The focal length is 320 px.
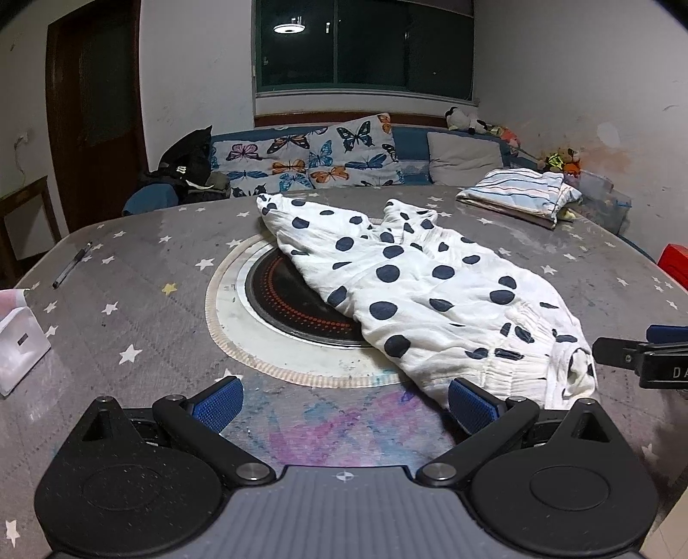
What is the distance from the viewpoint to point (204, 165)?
5.250 ft

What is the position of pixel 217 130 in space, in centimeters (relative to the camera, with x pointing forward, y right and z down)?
(175.2, -84.5, -112.6)

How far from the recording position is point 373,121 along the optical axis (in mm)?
1768

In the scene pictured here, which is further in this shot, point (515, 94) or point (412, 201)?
point (515, 94)

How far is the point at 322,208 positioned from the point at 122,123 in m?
2.177

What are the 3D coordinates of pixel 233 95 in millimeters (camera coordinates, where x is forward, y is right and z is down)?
(1646, -727, -1328)

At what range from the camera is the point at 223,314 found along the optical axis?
280 mm

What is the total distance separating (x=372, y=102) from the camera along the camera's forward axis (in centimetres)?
225.0

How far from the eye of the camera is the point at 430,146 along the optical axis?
193.0 centimetres

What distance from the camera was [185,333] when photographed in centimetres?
25.4

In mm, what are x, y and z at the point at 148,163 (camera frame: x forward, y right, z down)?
(1720, -1342, -940)

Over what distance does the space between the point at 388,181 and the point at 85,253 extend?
1754mm

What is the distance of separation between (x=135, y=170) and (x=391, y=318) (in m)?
2.346

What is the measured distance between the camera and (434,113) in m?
2.369

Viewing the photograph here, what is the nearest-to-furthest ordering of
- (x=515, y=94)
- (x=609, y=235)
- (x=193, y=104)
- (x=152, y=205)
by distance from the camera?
1. (x=609, y=235)
2. (x=152, y=205)
3. (x=193, y=104)
4. (x=515, y=94)

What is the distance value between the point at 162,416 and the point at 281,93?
2.655 meters

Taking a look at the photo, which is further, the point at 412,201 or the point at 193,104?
the point at 193,104

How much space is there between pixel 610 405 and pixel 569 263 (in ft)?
0.850

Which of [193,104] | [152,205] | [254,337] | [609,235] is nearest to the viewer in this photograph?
[254,337]

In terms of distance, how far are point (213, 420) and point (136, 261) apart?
36.9cm

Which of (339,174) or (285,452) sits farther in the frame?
(339,174)

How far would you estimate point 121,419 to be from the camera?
2.81 inches

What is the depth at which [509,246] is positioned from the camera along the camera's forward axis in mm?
406
